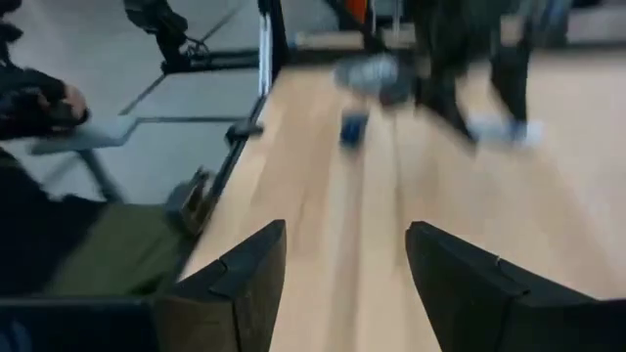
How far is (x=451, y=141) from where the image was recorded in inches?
17.59

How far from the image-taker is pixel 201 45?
73.9 cm

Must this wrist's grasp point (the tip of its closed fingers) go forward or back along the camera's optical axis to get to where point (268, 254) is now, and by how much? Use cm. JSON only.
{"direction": "back", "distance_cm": 2.9}

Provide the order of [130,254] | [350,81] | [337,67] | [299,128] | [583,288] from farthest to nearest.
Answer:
[337,67] > [350,81] > [299,128] > [130,254] > [583,288]

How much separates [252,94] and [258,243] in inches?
22.29

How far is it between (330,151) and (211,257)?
21.4 centimetres

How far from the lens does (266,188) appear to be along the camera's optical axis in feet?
1.368

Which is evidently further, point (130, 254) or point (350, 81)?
point (350, 81)

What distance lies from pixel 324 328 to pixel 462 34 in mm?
296

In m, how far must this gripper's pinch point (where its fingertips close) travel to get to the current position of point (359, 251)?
0.233

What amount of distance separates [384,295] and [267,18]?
1.746ft

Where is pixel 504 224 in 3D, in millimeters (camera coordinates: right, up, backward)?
(199, -48, -338)

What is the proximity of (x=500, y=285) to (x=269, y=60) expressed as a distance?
24.12 inches

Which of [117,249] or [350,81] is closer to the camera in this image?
[117,249]

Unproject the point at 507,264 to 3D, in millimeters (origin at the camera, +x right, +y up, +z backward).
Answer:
(44, -20, -74)

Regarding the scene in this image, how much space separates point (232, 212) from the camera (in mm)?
391

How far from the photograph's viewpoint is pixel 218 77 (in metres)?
0.703

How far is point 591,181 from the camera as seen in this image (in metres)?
0.368

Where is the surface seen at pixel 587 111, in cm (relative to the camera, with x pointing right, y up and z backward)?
(39.3, 9.8, -46.1)

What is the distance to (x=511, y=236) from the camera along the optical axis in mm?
327

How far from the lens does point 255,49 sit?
0.690 meters

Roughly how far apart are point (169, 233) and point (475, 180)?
37.1cm

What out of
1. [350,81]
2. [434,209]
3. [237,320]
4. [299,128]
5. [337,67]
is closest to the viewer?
[237,320]

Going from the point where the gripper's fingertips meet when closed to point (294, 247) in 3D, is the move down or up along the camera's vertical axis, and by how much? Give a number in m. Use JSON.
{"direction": "down", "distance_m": 0.055}

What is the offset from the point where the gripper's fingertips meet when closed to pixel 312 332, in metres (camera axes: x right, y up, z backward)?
(-0.013, -0.115, -0.169)

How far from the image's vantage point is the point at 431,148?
0.441m

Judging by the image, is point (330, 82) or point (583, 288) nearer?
point (583, 288)
